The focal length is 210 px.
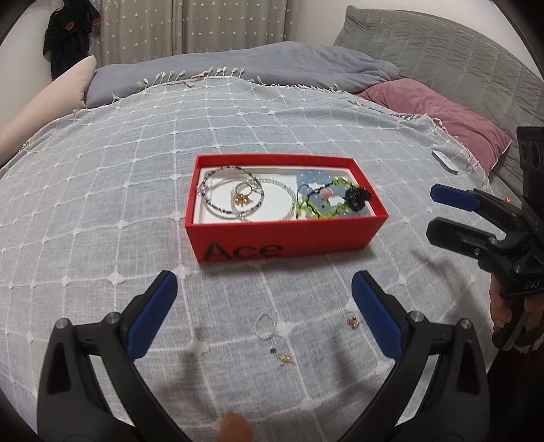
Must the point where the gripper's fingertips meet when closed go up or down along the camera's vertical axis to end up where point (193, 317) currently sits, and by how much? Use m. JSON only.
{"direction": "down", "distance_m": 0.050}

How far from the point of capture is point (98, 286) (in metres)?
0.149

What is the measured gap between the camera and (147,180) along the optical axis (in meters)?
0.253

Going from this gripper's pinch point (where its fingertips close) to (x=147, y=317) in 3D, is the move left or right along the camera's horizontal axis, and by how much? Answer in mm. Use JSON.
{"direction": "left", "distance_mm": 49}

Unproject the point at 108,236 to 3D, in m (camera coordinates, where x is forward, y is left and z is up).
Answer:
(0.189, 0.175, -0.025)

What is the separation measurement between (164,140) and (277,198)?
0.256m

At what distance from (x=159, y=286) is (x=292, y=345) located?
0.372 feet

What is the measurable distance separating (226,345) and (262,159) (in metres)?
0.180

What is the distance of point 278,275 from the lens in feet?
0.607

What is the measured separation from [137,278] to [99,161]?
0.260 m

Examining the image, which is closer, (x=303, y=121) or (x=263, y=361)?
(x=263, y=361)

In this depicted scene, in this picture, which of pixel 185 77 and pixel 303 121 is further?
pixel 185 77

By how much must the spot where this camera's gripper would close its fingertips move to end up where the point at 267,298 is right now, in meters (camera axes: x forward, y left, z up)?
(0.038, -0.004, -0.036)

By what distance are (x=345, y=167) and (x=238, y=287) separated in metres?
0.180

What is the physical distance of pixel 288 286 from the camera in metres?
0.178

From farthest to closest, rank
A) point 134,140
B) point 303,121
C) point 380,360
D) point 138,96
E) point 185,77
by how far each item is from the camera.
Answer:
1. point 185,77
2. point 138,96
3. point 303,121
4. point 134,140
5. point 380,360

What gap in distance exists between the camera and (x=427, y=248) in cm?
21.5

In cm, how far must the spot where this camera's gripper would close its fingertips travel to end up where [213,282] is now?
6.7

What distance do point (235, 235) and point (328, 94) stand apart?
28.89 inches

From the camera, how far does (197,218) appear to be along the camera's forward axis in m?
0.168

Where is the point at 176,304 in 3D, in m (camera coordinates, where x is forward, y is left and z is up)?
(0.155, 0.073, -0.076)

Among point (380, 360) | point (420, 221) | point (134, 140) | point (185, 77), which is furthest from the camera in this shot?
point (185, 77)

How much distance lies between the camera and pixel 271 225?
156 mm

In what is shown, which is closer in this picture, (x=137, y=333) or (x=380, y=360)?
(x=137, y=333)

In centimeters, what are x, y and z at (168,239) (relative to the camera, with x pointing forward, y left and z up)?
(19.8, 9.6, -2.6)

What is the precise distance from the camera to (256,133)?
363 mm

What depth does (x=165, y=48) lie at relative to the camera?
140.5 cm
